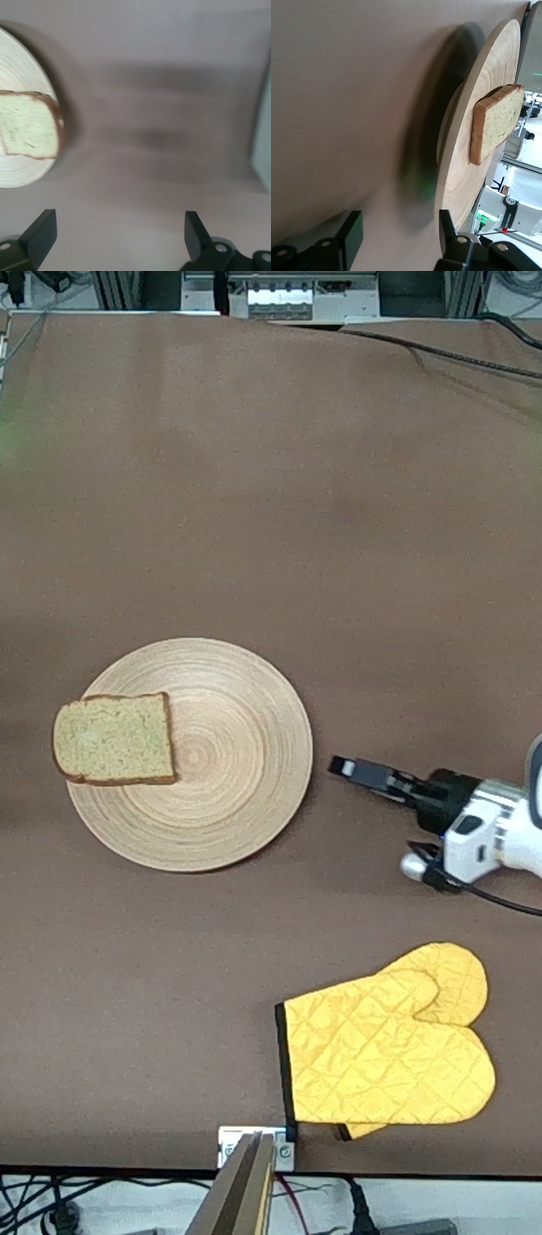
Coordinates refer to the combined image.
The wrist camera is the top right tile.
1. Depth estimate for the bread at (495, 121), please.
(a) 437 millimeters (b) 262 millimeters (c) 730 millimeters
(b)
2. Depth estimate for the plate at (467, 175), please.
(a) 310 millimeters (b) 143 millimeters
(a)
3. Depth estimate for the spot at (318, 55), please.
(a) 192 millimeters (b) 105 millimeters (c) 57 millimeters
(b)
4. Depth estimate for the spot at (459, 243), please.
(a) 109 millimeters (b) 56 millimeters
(a)
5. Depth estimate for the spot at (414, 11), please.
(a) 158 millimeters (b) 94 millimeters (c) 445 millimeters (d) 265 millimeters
(a)
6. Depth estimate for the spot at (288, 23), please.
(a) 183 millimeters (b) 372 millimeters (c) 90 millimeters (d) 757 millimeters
(c)
